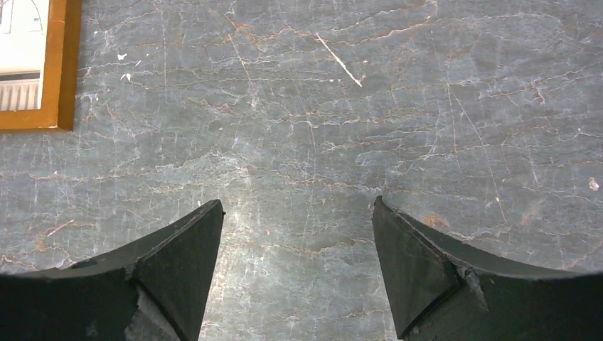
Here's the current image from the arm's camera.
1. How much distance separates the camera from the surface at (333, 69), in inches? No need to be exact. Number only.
11
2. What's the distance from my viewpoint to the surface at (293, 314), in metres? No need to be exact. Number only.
0.27
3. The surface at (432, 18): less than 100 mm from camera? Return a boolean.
false
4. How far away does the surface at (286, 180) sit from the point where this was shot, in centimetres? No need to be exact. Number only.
28
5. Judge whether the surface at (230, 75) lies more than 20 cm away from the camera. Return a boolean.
true
